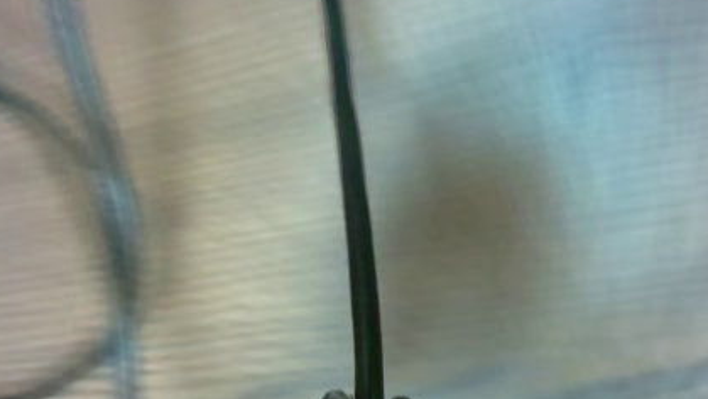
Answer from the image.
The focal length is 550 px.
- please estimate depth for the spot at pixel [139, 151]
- 0.193 metres.
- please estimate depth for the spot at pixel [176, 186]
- 0.190 metres.
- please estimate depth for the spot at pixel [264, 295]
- 0.183 metres.
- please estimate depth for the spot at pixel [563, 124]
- 0.160 metres.
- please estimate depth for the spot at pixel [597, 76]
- 0.157 metres.
